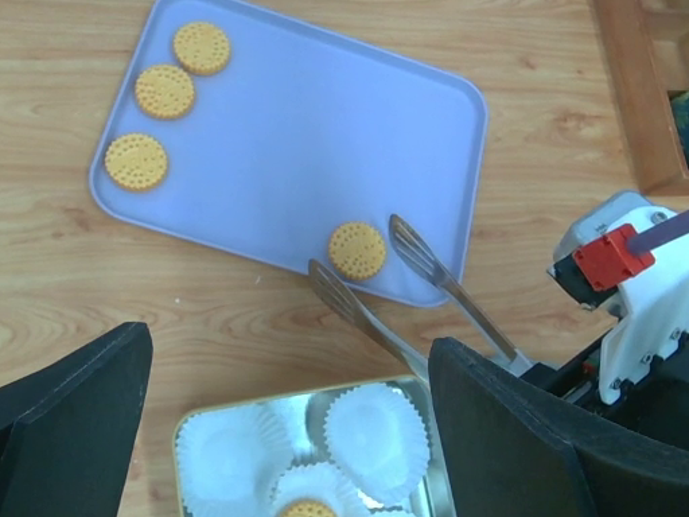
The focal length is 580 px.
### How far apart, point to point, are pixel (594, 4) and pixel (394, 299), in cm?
39.8 cm

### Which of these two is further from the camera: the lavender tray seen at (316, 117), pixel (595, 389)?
The lavender tray seen at (316, 117)

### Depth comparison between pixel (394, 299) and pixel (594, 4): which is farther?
Pixel (594, 4)

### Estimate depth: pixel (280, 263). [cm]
46.0 cm

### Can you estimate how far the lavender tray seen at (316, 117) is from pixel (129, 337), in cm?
40.1 cm

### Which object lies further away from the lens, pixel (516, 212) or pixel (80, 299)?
Pixel (516, 212)

